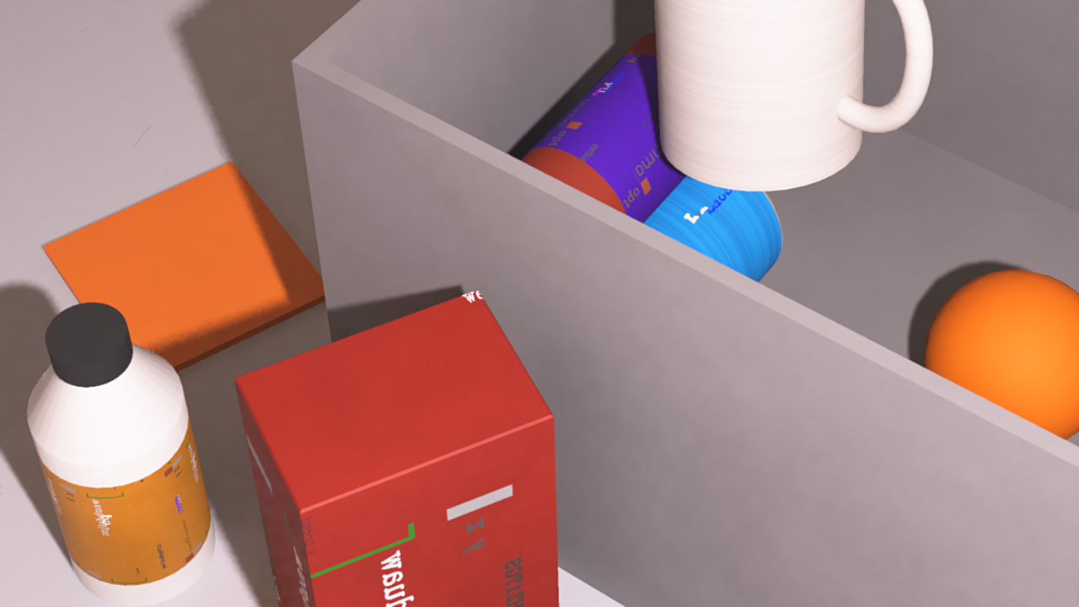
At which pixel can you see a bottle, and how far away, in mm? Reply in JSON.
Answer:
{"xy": [120, 460], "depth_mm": 841}

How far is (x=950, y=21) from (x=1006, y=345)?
0.18 m

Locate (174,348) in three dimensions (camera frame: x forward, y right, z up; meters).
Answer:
(0.994, -0.160, -0.020)

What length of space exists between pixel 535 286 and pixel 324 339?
0.23 meters

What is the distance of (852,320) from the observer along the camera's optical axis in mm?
997

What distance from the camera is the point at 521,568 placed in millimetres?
809

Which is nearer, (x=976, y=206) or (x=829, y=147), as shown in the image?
(x=829, y=147)

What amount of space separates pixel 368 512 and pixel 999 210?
412mm

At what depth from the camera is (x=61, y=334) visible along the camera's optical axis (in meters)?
0.83

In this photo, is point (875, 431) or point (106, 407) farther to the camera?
point (106, 407)

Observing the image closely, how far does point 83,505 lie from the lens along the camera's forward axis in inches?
33.92

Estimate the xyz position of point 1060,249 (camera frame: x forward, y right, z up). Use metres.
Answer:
(1.022, 0.234, 0.024)

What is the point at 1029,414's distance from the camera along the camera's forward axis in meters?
0.90

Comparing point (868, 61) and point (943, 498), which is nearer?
point (943, 498)

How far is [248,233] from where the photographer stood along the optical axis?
1037mm

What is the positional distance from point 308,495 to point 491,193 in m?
0.12

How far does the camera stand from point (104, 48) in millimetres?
1126

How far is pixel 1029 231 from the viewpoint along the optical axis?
1030 mm
